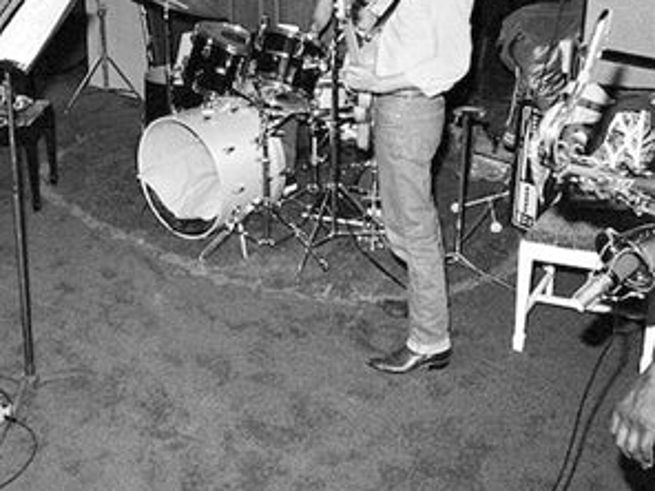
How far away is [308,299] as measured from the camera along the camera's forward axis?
169 inches

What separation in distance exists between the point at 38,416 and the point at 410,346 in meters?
1.47

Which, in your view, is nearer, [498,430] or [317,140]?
[498,430]

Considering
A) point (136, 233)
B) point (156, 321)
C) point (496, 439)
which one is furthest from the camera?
point (136, 233)

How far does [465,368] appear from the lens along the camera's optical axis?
12.7ft

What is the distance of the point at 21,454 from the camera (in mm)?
3205

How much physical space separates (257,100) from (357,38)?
2.98 ft

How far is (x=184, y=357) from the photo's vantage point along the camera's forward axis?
383 centimetres

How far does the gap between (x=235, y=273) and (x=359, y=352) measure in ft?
2.85

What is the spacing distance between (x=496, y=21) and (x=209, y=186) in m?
1.98

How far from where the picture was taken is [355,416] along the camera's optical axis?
3.52 metres

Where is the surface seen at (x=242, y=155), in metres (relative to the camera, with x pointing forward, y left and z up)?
(4.41, 0.42, 0.44)

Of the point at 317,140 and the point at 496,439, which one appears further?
the point at 317,140

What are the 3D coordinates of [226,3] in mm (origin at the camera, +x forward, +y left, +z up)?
(6885, 776, 1860)

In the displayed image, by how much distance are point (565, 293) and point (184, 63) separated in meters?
2.47

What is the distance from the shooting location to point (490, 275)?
4.61 metres

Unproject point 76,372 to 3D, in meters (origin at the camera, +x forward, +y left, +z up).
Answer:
(3.69, 1.03, -0.52)

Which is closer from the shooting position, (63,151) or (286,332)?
(286,332)

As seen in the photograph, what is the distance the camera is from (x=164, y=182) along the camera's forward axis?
483 cm

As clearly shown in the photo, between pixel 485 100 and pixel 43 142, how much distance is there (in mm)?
2801

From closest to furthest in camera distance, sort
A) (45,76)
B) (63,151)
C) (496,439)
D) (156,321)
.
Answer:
(496,439) → (156,321) → (63,151) → (45,76)

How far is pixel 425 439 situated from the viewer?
3434 millimetres

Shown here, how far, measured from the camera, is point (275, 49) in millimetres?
4759
